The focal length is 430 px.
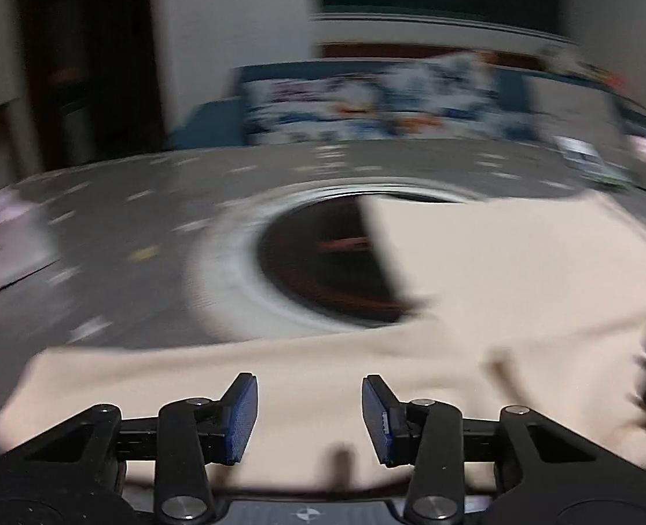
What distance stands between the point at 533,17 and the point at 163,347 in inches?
137.71

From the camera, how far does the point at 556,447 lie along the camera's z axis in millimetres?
74

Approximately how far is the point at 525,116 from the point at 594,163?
6.059ft

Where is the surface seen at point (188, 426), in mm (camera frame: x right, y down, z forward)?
(-29, 36, 87)

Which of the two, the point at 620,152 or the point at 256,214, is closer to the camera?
the point at 256,214

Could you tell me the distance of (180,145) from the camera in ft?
4.372

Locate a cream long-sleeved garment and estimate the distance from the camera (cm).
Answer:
(510, 277), 29.2 cm

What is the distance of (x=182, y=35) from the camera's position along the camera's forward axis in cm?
187.5

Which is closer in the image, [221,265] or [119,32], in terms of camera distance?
[221,265]

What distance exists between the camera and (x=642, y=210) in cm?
42.1

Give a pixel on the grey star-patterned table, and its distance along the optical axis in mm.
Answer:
[134, 220], 416 mm

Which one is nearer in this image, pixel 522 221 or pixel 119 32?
pixel 522 221

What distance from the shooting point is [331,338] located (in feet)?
0.798

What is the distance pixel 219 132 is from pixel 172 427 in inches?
56.84

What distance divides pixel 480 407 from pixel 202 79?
2183 millimetres

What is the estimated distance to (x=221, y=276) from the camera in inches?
12.47

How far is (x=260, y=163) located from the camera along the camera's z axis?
558 millimetres

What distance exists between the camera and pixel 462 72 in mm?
1925

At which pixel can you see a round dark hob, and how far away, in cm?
(318, 254), 34.6 cm

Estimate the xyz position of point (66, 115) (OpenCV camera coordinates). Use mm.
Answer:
(-1895, -1121, 2672)
